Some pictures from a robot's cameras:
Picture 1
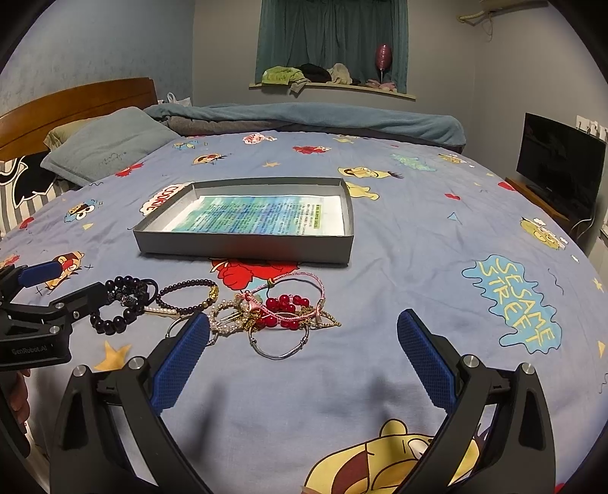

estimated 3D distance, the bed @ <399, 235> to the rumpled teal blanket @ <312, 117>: 98 cm
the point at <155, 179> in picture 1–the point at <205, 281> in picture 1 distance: 49 cm
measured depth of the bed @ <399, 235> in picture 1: 30 cm
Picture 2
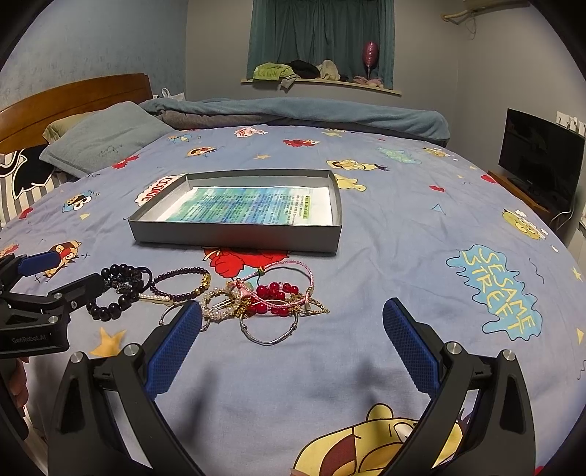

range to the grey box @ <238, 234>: 25 cm
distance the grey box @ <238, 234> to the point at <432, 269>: 23 cm
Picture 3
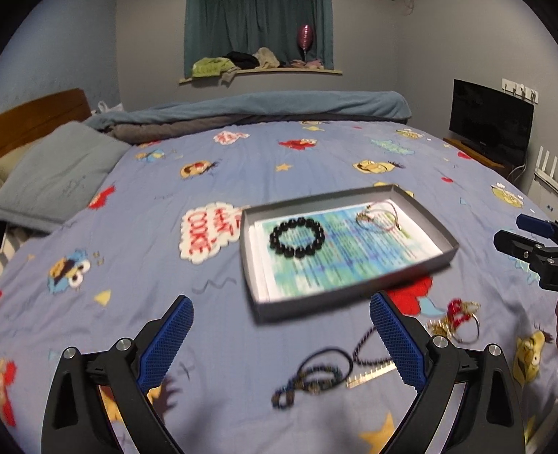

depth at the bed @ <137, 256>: 32 cm
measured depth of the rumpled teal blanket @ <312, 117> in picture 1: 104 cm
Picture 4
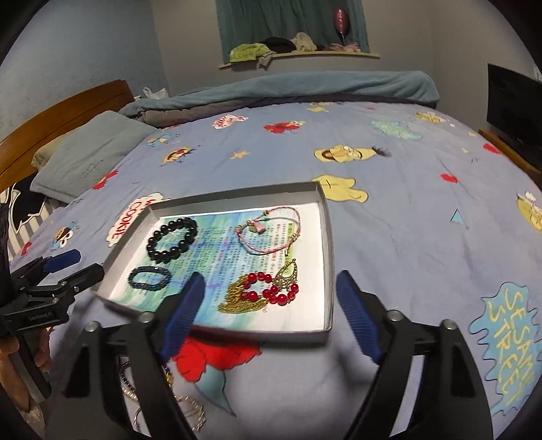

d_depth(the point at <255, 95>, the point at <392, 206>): 64 cm
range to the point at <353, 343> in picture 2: 16 cm
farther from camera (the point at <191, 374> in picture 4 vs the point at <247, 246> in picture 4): The point at <247, 246> in picture 4
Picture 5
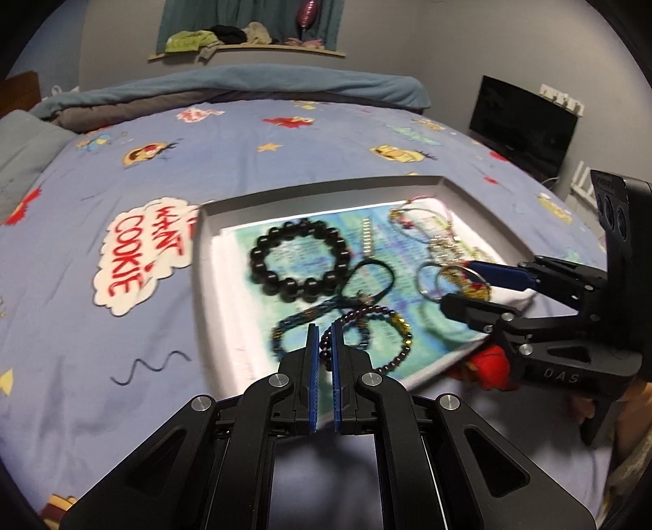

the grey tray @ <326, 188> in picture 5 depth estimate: 24 cm
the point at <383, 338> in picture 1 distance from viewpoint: 17 cm
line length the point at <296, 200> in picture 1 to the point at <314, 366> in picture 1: 29 cm
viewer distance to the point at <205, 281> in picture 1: 24 cm
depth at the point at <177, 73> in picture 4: 171 cm
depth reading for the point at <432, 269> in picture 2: 22 cm
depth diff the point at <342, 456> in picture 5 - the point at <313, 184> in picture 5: -13 cm
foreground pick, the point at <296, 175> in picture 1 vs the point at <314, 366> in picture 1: The point at <314, 366> in picture 1
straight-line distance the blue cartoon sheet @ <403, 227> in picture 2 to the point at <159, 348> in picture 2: 32 cm
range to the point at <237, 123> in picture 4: 72 cm
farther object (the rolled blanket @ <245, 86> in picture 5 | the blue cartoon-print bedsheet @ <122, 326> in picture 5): The rolled blanket
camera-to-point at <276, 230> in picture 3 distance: 35 cm
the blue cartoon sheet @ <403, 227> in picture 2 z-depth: 30 cm
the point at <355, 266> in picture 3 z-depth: 29 cm
